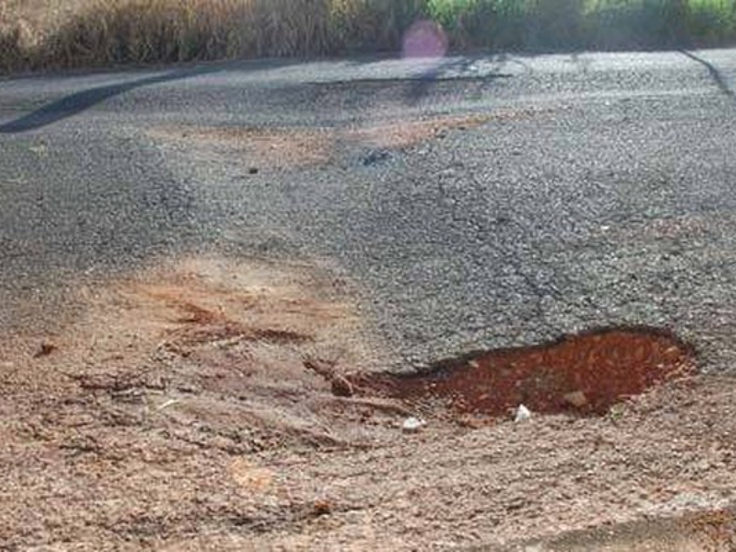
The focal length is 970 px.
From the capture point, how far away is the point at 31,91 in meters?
10.3

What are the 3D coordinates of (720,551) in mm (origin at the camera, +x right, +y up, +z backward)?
(1276, -998, -3521)

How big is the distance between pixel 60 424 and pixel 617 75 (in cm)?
792

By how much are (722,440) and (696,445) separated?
0.13 metres

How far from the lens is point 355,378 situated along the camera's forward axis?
477cm

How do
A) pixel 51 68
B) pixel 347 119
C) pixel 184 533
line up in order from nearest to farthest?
1. pixel 184 533
2. pixel 347 119
3. pixel 51 68

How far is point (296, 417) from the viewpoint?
174 inches

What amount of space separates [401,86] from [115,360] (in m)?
6.10

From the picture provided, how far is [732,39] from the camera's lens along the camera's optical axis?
13071 millimetres

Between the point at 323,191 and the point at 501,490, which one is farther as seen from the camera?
the point at 323,191

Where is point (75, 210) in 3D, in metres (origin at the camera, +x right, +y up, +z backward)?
(-2.03, 0.45, -6.77)

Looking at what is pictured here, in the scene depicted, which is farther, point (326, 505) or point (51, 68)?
point (51, 68)

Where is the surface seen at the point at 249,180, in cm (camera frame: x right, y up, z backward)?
(-91, 73, -744)

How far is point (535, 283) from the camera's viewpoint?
18.2 ft

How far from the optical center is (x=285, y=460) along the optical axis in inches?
161

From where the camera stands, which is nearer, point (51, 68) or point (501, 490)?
point (501, 490)

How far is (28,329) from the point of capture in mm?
5127

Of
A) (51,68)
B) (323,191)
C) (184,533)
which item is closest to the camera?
(184,533)

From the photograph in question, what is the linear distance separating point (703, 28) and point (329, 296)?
943 centimetres

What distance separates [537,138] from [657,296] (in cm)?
303

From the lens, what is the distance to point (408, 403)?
4600 mm

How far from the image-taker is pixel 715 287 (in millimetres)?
5497

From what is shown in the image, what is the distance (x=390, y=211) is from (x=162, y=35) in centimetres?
660
